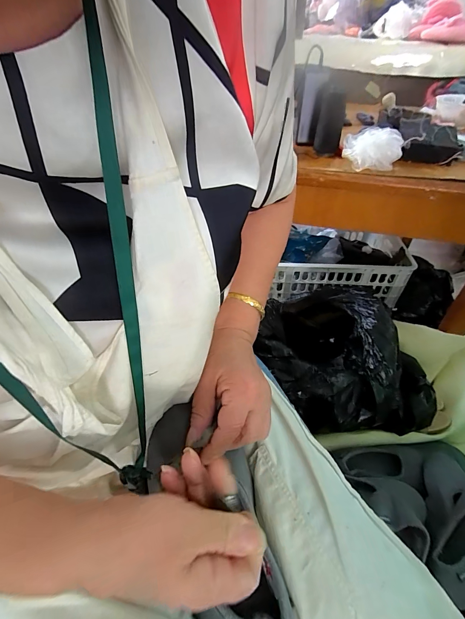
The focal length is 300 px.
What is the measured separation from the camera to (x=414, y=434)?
671mm

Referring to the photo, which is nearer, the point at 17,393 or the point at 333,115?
the point at 17,393

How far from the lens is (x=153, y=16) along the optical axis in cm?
13.6

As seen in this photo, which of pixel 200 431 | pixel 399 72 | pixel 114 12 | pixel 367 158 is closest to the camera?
pixel 114 12

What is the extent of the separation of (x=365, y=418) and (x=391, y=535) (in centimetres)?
33.5

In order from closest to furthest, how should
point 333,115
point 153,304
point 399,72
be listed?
point 153,304 → point 333,115 → point 399,72

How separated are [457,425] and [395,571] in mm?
653

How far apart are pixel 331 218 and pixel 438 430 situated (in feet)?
1.757

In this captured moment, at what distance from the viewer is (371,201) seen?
1.857 ft

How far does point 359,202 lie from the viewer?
1.881 feet

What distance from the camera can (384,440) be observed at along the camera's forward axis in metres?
0.669

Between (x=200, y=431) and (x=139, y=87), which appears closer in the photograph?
(x=139, y=87)

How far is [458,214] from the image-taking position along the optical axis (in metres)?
0.532

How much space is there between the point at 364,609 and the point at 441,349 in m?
0.734

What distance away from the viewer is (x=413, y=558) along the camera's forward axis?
28.4 cm

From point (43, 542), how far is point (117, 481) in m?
0.129

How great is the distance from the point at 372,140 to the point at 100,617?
27.76 inches

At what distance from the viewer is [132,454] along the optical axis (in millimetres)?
300

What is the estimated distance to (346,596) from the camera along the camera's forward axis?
243 millimetres

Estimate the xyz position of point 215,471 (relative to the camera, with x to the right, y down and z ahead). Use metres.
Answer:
(-0.013, 0.124, 0.233)

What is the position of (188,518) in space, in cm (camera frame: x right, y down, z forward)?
(-2.8, 13.5, 19.7)

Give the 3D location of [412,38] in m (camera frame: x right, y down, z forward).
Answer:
(0.564, -0.852, 0.955)

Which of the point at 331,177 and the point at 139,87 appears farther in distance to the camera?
the point at 331,177
